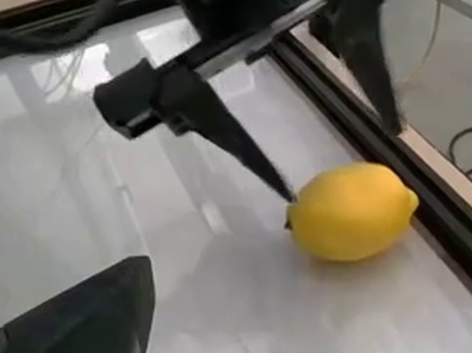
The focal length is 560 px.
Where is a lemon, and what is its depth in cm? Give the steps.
Location: (352, 211)
Edges: (311, 253), (393, 172)
Size in the image = √((393 − 311)² + (253 − 172)²) = 115 px
Actual size ≈ 6.2 cm
Depth = focal length × actual size / size in the image = 560 × 6.2 / 115 = 30.2 cm
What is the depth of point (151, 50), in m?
0.52
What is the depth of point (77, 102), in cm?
47.3
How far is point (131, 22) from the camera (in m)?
0.57
